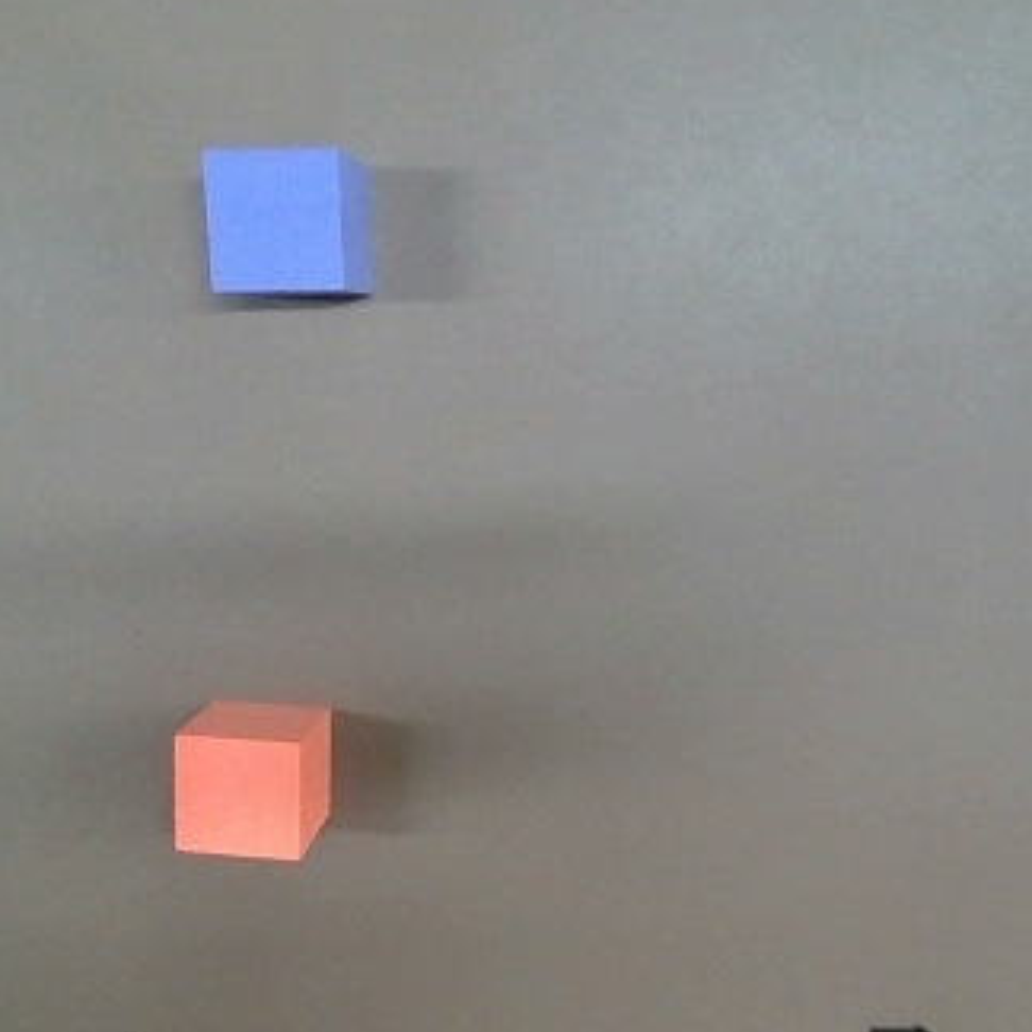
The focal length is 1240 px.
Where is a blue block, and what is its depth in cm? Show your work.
Location: (285, 208)
Edge pixels: (208, 221), (371, 221)
Span in pixels = 371 - 208 = 163 px
Real span ≈ 7.1 cm
Distance from the camera = focal length × real span / span in pixels = 1240 × 7.1 / 163 = 54.0 cm
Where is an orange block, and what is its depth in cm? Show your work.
Location: (250, 759)
Edge pixels: (176, 780), (329, 780)
Span in pixels = 329 - 176 = 153 px
Real span ≈ 7.3 cm
Distance from the camera = focal length × real span / span in pixels = 1240 × 7.3 / 153 = 59.2 cm
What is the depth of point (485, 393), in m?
0.608
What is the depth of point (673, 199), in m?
0.583
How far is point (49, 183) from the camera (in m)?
0.597
